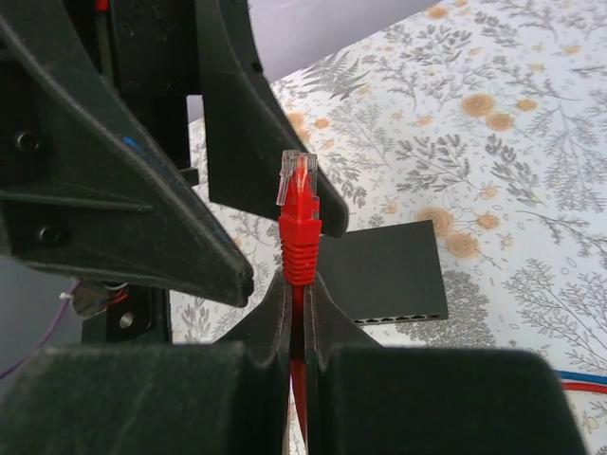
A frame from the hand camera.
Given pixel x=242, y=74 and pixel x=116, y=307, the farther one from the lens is pixel x=116, y=307.
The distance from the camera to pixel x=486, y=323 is 34cm.
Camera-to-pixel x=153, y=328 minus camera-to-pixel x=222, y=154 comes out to 29cm.
